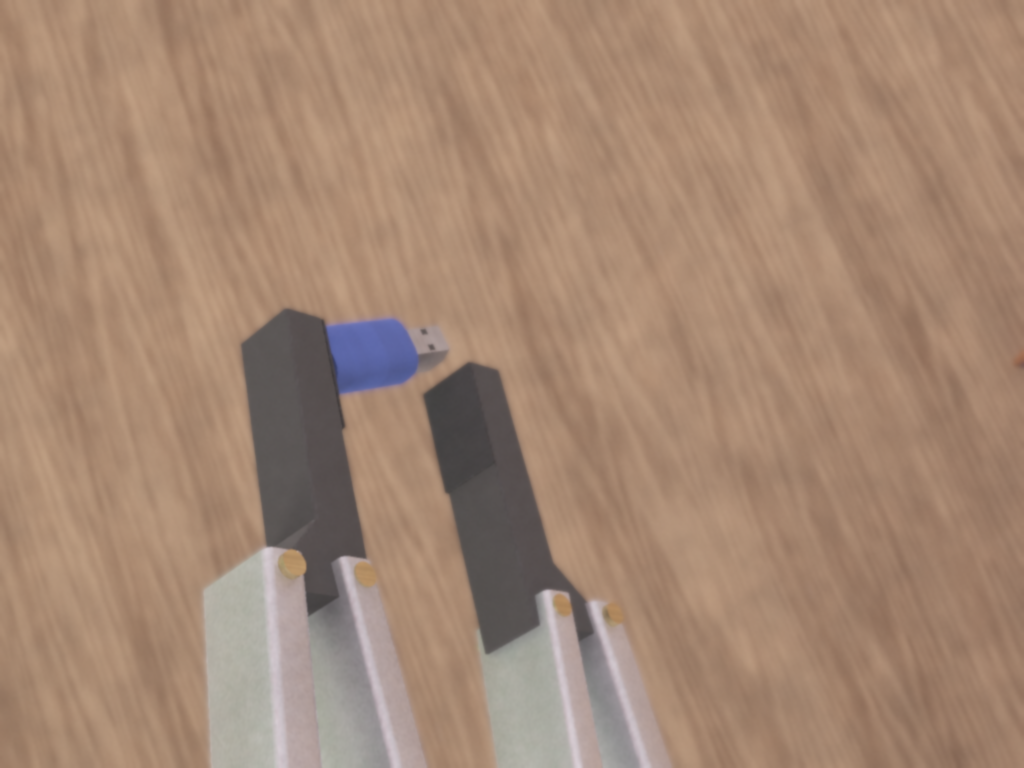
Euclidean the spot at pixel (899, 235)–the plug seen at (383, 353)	147.6 centimeters
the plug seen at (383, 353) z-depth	31.4 centimeters
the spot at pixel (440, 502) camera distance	162.6 centimeters
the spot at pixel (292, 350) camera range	29.2 centimeters
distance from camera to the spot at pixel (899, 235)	171.9 centimeters
